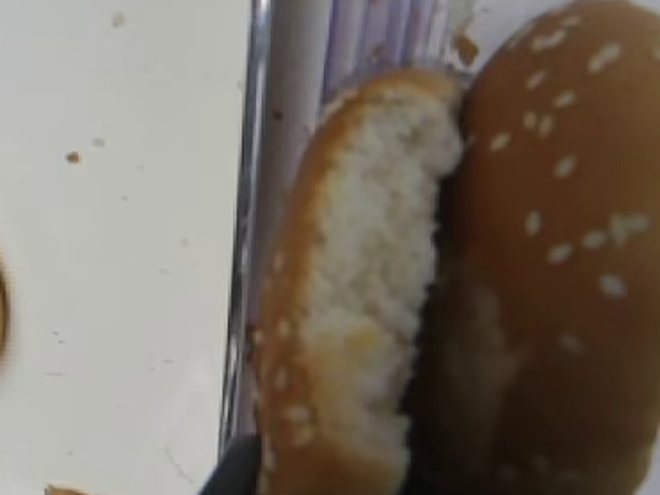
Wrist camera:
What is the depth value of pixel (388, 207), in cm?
9.2 cm
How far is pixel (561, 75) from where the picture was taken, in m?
0.105 m
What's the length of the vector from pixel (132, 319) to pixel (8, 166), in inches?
1.8 in
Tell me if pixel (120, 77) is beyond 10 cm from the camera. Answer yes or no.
yes
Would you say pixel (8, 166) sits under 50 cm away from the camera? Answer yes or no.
yes
